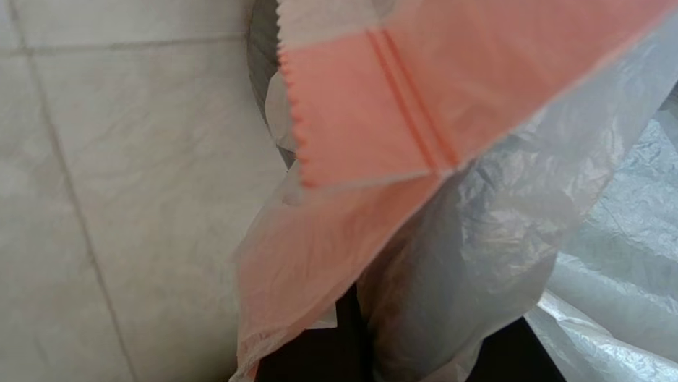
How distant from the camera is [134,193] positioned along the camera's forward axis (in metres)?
0.387

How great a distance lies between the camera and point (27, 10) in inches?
11.54

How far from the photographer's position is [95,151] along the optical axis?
0.354 metres

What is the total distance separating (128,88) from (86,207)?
0.352 ft

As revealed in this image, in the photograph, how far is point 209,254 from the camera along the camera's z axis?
0.460 meters

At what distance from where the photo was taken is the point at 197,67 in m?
0.354

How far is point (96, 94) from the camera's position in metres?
0.333

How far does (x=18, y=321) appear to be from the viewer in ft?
1.346

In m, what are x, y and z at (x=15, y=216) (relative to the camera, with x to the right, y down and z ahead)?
(-0.249, 0.020, 0.358)

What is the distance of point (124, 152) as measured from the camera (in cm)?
36.4

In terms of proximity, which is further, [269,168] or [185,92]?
[269,168]

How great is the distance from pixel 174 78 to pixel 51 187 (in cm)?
12.6

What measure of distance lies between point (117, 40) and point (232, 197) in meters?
0.168

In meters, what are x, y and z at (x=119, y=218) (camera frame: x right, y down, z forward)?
(-0.186, 0.023, 0.394)

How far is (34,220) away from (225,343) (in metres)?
0.243

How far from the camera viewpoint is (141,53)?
0.330 metres

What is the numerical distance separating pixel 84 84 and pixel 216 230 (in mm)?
175

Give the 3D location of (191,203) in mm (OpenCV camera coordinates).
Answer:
(-132, 11, 420)

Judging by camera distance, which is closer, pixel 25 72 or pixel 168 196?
pixel 25 72

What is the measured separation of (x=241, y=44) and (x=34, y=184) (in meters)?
0.187
